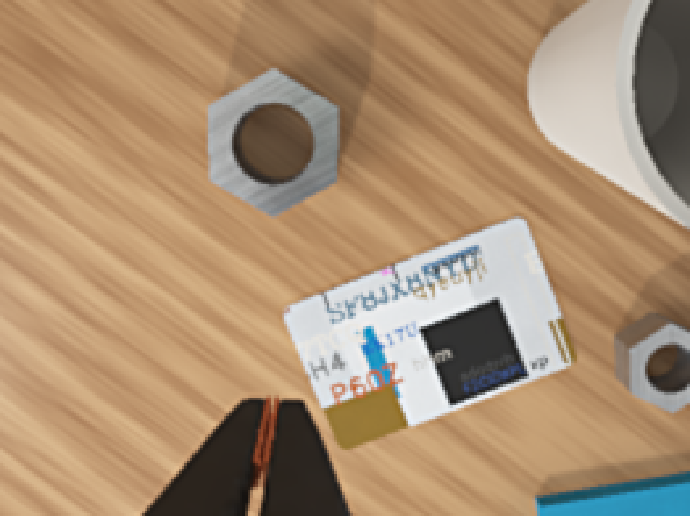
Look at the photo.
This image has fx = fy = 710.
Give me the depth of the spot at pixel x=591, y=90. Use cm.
14.4 cm
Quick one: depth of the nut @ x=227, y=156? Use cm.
20.9 cm
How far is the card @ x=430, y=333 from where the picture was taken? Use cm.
24.2 cm
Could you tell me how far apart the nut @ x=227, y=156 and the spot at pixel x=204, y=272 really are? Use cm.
4.7 cm
